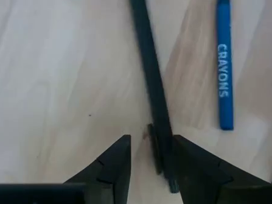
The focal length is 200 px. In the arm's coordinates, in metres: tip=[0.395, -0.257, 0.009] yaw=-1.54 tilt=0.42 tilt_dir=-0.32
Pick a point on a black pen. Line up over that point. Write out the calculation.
Black pen: at (149, 79)
Spot straight below the gripper: (147, 143)
Offset right in the image: about 0.001 m
Offset up in the image: about 0.038 m
Image right, in the arm's axes = (cos(yaw), sin(yaw)) = (cos(-1.54), sin(-1.54)) = (0.031, -1.000)
Image up, in the arm's axes = (-sin(yaw), cos(yaw)) = (1.000, 0.031)
Move = offset right * image right + offset up * image up = 0.001 * (0.031, -1.000) + 0.038 * (1.000, 0.031) = (0.038, 0.000) m
Target = tip + move = (0.395, -0.257) + (0.038, 0.000) = (0.433, -0.257) m
Length of the move = sqrt(0.038^2 + 0.000^2) = 0.038 m
Already lined up (within 0.02 m)? 0.038 >= 0.02, so no
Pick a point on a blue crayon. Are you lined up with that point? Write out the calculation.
Blue crayon: at (223, 67)
Spot straight below the gripper: (147, 143)
Offset right in the image: about 0.044 m
Offset up in the image: about 0.045 m
Image right, in the arm's axes = (cos(yaw), sin(yaw)) = (cos(-1.54), sin(-1.54)) = (0.031, -1.000)
Image up, in the arm's axes = (-sin(yaw), cos(yaw)) = (1.000, 0.031)
Move = offset right * image right + offset up * image up = 0.044 * (0.031, -1.000) + 0.045 * (1.000, 0.031) = (0.046, -0.043) m
Target = tip + move = (0.395, -0.257) + (0.046, -0.043) = (0.441, -0.300) m
Length of the move = sqrt(0.046^2 + (-0.043)^2) = 0.063 m
Lined up (within 0.02 m)? 0.063 >= 0.02, so no
